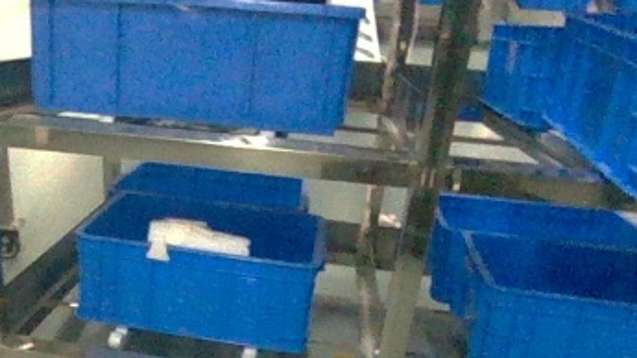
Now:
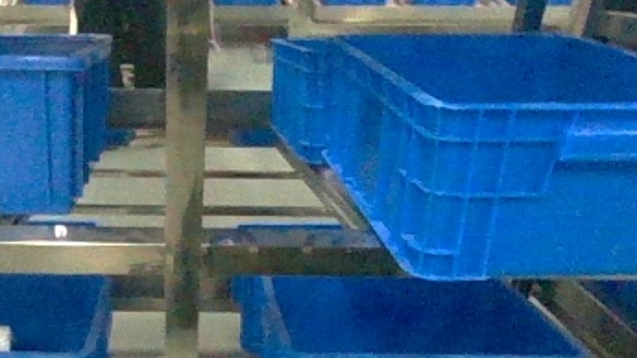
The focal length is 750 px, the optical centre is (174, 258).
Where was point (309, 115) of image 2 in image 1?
[531, 83]
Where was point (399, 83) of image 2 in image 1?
out of view
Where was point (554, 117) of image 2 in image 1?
out of view
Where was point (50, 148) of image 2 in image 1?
[327, 80]
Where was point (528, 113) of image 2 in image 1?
out of view
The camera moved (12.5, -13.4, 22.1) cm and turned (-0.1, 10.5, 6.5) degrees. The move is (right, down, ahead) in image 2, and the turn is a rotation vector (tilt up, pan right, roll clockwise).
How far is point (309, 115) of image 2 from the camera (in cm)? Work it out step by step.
Match in image 1: (531, 83)
Lens distortion: small
Corrected for the turn = (531, 83) rotated by (0.1, -10.5, -6.5) degrees = (355, 63)
Shift in y = 63 - 115 = -52 px
Pixels from centre = 63 - 258 = -195 px
Depth = (focal length × move down - pixels from centre × move ahead) / shift = (750 × (-13.4) - (-195) × 22.1) / (-52) = (-10050 - (-4309.5)) / (-52) = -5740.5 / (-52) = 110.4 cm
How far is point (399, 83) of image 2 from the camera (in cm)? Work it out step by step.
Match in image 1: out of view, so can't triangulate
Depth by eye ≈ 70.3 cm
